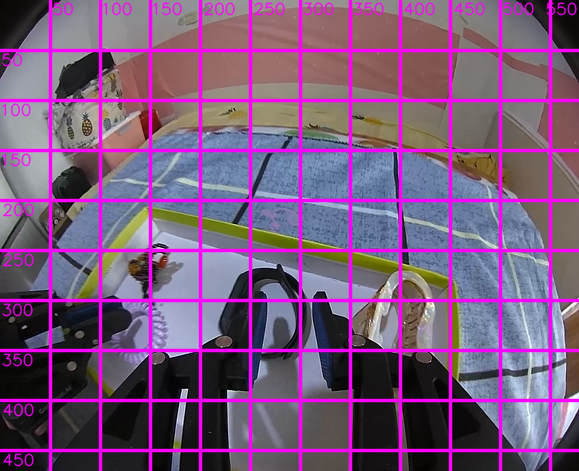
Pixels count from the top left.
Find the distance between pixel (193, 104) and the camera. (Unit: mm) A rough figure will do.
approx. 1201 millimetres
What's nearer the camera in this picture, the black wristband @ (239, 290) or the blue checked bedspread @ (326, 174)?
the black wristband
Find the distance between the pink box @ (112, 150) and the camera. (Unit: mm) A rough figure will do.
approx. 865 millimetres
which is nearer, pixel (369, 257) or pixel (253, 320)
pixel (253, 320)
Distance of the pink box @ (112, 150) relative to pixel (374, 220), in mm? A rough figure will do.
approx. 1345 millimetres
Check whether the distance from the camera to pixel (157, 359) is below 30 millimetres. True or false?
false
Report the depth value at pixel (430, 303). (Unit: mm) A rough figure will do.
approx. 115 millimetres
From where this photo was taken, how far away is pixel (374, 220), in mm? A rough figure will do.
approx. 208 millimetres
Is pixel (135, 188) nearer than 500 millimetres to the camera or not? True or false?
true
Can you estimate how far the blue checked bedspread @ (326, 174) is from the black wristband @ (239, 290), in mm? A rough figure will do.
approx. 170 millimetres
